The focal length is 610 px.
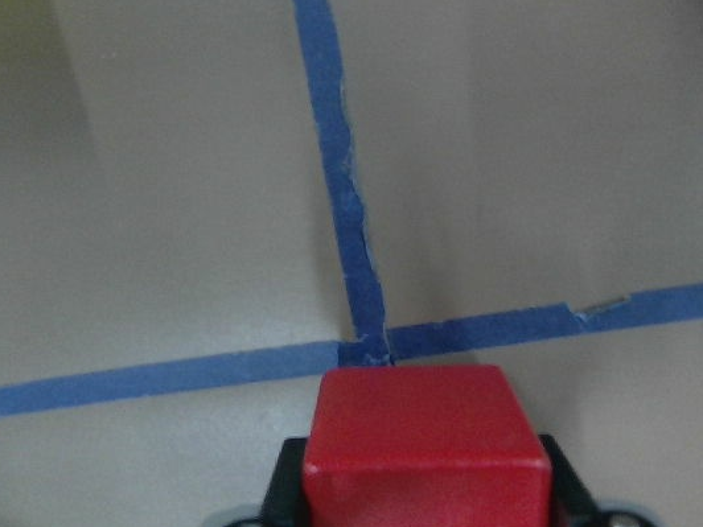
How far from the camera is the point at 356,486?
12.4cm

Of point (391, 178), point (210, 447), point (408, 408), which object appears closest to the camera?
point (408, 408)

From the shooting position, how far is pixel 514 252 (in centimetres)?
16.4

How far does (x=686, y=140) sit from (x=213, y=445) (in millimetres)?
157

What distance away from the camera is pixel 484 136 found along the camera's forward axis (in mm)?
158

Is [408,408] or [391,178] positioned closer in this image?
[408,408]

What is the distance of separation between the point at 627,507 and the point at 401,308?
0.09 m

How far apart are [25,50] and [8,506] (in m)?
0.14

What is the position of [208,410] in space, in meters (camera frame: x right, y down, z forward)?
(-0.043, 0.044, 0.185)

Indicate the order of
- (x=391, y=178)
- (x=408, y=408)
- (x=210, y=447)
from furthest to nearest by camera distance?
(x=210, y=447) > (x=391, y=178) > (x=408, y=408)

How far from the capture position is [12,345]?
0.19m

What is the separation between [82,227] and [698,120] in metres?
0.17

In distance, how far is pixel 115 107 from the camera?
0.551 feet

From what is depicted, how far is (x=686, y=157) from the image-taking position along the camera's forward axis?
0.502 feet

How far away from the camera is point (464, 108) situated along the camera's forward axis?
0.515ft

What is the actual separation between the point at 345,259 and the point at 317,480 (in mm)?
64

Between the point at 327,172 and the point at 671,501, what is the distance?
0.14 metres

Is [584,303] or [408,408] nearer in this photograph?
[408,408]

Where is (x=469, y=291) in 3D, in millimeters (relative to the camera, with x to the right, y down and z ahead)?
(32, 8, 168)

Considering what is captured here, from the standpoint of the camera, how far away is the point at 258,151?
0.17m

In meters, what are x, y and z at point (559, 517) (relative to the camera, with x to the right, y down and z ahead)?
(0.043, 0.052, 0.126)

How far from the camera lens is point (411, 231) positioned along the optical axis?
166 millimetres
